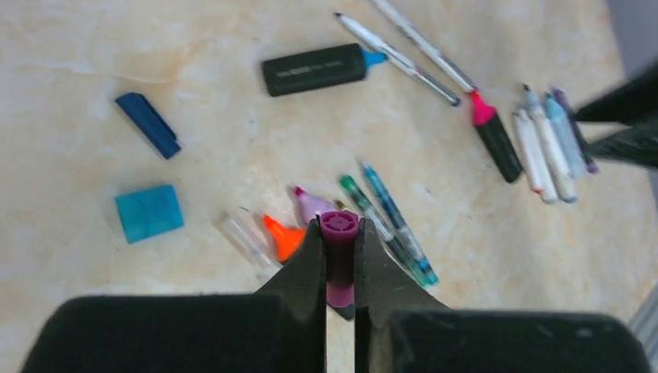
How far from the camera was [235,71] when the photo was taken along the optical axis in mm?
256

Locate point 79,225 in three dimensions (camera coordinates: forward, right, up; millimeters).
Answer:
(217, -133, -21)

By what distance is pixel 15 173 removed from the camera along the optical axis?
204mm

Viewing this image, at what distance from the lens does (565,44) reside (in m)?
0.43

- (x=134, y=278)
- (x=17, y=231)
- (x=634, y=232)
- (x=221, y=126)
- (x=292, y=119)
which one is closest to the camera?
(x=17, y=231)

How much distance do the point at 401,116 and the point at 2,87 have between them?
25.2 centimetres

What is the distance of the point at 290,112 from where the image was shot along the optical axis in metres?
0.27

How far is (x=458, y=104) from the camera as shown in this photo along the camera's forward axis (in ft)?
1.13

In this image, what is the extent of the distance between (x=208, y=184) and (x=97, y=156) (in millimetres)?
61

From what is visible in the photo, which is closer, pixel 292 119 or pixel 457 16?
pixel 292 119

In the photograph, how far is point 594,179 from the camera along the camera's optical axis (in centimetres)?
46.1

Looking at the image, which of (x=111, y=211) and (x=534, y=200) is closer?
(x=111, y=211)

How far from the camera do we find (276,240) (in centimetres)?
26.0

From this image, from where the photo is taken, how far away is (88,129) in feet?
0.72

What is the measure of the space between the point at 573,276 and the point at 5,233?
50.1 centimetres

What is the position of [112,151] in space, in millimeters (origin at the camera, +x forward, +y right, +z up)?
(224, -120, 19)

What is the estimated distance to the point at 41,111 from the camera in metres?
0.21

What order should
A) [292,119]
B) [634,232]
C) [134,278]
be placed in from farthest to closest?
[634,232]
[292,119]
[134,278]

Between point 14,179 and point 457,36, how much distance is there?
33.8cm

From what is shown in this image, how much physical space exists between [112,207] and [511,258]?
0.35 metres

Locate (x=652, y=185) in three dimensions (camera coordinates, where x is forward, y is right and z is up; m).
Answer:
(0.588, 0.498, 0.002)

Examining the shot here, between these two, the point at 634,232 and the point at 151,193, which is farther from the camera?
the point at 634,232

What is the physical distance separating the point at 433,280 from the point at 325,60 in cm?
19.4
